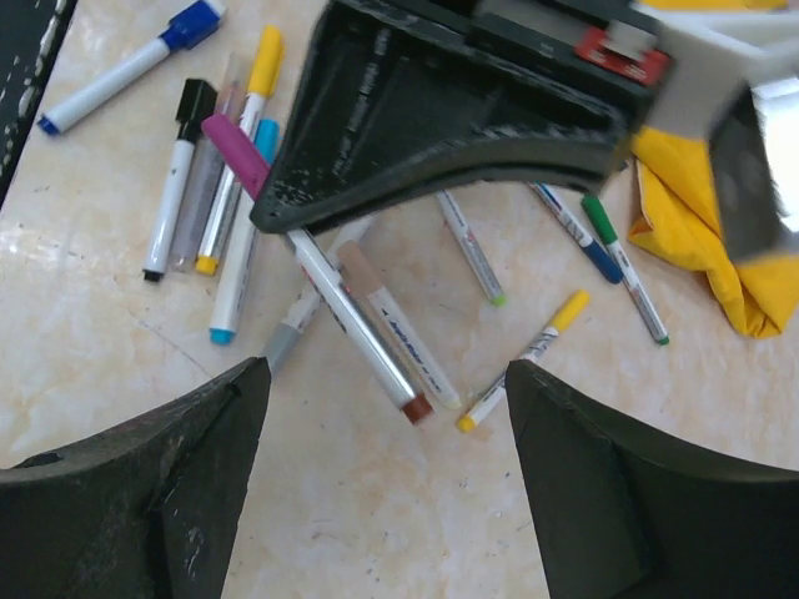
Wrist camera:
1. In this picture, the yellow cap at (265, 71) is left of the gripper or right?
Left.
2. In this picture, the blue-capped pen at (567, 219) is left of the gripper or right?
Right.
3. Tool tip moves 300 mm along its heading. Still short of the blue-capped pen at (567, 219) afterwards?
No.
